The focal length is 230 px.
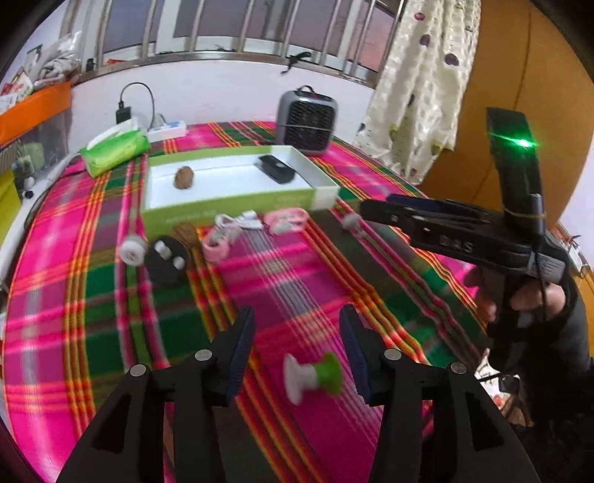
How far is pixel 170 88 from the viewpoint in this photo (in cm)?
43.2

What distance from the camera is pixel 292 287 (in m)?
0.21

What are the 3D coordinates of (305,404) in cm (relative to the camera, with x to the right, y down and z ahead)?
(0.6, 10.5, 13.3)

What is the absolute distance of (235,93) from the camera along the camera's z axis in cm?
53.2

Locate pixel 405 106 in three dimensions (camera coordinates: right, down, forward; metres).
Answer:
(0.411, -0.549, 0.660)

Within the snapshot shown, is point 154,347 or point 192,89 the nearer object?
point 154,347

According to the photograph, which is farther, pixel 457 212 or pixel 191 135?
pixel 191 135

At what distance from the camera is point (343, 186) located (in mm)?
373

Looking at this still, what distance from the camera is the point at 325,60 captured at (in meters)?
0.56

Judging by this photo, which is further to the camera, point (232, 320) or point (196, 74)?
point (196, 74)

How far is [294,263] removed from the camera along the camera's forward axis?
0.743ft

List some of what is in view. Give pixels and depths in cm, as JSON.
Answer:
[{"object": "plaid cloth", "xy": [297, 282], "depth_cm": 21.0}]

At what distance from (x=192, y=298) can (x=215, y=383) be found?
0.13 metres

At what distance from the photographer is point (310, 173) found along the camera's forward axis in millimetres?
336

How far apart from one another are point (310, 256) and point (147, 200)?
0.671 feet

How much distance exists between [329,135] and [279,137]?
100 mm

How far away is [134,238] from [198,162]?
0.615 feet

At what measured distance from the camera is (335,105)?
374 millimetres
